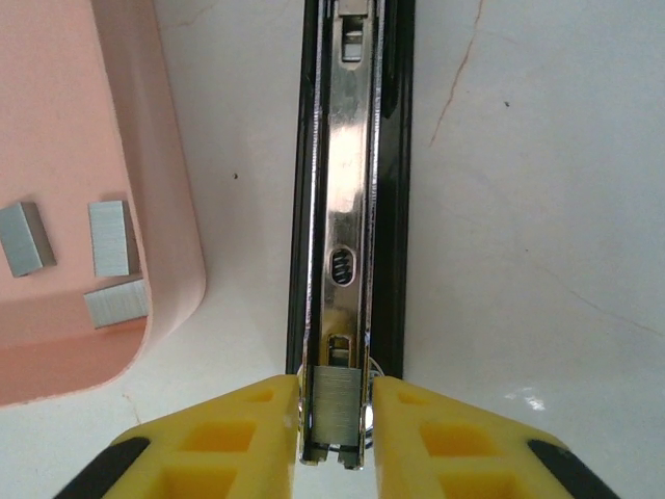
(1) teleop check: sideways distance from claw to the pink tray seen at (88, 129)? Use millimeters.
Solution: left: 82
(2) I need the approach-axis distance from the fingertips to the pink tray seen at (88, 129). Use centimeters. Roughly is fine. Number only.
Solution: 7
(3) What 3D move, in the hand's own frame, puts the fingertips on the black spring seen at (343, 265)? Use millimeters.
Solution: right: 1, up: 26 and forward: 14
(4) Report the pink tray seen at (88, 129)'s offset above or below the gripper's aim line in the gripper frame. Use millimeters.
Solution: up: 47
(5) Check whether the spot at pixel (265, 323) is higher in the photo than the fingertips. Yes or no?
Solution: yes
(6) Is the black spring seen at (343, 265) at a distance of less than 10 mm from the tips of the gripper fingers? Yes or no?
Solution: no
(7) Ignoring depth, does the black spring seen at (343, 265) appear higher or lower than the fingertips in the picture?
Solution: higher
